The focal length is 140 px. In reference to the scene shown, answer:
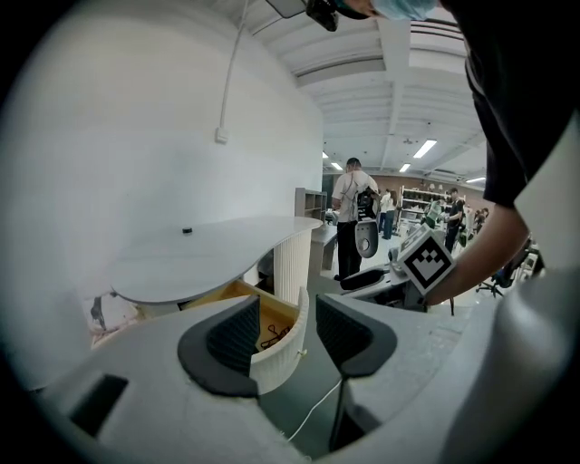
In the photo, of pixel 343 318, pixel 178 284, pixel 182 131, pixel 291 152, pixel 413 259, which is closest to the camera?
pixel 343 318

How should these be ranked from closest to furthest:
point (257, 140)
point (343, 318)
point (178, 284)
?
point (343, 318)
point (178, 284)
point (257, 140)

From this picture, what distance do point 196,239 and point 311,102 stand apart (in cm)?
250.9

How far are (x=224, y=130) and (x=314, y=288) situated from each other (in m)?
1.61

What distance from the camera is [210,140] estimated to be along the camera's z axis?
701mm

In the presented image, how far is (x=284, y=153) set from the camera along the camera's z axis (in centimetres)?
136.2

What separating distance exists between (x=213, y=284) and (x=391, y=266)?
35.1cm

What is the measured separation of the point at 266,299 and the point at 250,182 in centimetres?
91.4

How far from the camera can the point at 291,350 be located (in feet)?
0.74

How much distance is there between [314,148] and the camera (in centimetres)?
197.7

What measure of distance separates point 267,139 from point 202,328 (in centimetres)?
139.7

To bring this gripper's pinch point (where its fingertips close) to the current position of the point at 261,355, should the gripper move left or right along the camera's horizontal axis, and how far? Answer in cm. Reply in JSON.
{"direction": "left", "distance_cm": 5.7}

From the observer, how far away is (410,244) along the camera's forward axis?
0.16 m

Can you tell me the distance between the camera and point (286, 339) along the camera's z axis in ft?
0.70

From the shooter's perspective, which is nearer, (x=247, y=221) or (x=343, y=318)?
(x=343, y=318)

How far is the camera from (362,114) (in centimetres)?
207.0

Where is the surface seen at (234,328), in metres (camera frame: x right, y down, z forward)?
(-0.039, 0.069, 0.079)

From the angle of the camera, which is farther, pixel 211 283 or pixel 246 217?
pixel 246 217

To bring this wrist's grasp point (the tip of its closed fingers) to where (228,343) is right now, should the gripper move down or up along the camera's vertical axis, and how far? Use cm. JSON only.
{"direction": "down", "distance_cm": 2.3}

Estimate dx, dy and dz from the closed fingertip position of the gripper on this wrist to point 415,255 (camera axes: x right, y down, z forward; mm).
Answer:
(153, -20, 30)

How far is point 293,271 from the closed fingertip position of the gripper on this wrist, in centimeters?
96.5

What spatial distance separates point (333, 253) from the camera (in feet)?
7.24

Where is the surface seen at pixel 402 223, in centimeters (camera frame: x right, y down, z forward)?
(457.1, -25.4, 467.6)

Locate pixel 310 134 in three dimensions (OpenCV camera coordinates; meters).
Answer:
(0.297, -1.447, 1.824)

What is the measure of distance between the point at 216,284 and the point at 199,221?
64.4cm

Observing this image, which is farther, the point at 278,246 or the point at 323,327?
the point at 278,246

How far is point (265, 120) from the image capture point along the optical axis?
41.47 inches
